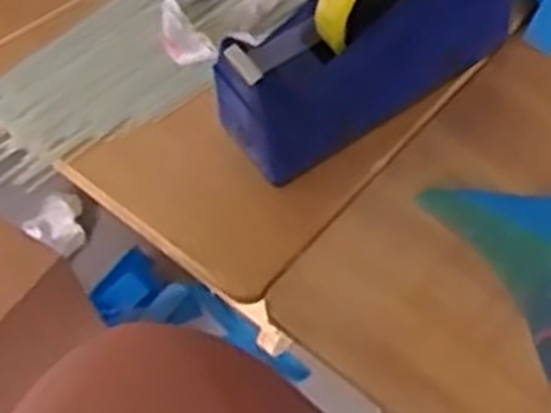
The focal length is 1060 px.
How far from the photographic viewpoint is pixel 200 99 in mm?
760

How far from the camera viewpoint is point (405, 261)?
681mm

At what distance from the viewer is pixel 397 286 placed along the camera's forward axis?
67.4 cm

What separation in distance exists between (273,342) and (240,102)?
1.754ft

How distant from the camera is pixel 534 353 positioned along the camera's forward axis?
643mm

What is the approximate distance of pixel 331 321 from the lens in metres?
0.674

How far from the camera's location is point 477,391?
0.637 m

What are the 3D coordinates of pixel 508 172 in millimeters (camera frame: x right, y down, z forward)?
(165, -23, 746)

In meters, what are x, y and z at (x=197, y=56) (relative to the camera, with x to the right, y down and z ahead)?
(-0.052, -0.105, 0.764)

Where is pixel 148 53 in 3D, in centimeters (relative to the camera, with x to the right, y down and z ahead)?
(-8.7, -10.9, 78.3)

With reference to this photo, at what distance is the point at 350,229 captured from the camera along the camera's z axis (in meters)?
0.700

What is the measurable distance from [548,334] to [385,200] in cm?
14.0

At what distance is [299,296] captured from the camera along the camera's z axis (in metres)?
0.686

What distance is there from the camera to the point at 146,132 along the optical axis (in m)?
0.756

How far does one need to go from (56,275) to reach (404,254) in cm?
32.0
